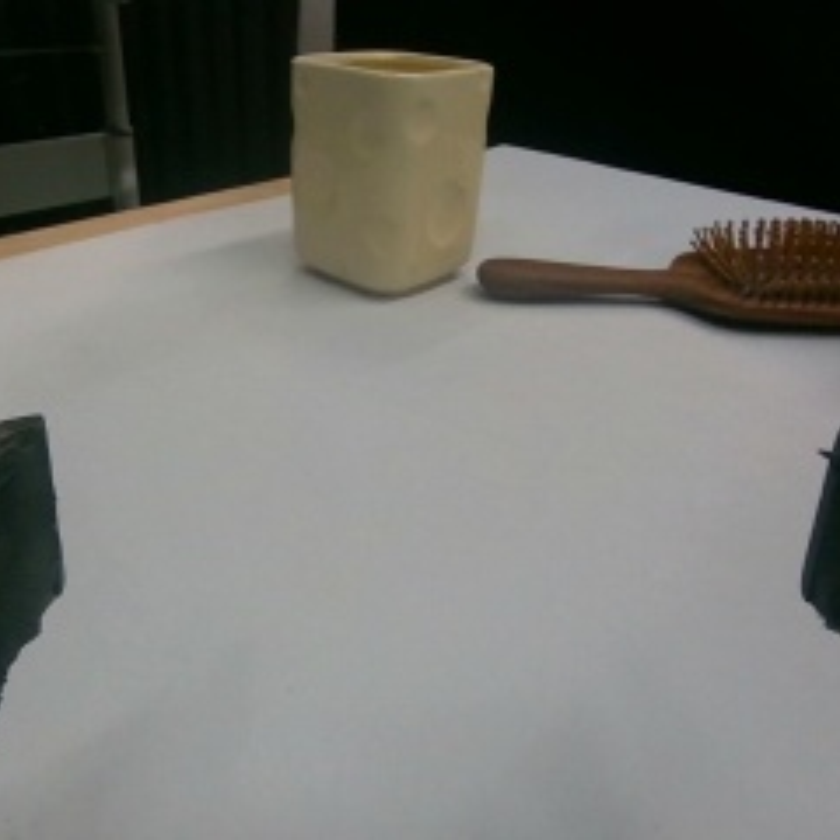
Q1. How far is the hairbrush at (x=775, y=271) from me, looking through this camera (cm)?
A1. 38.5 cm

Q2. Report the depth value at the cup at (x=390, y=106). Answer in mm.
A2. 346 mm

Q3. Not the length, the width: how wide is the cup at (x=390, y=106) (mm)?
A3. 99 mm

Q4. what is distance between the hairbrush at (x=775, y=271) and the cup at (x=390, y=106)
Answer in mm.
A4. 212 mm

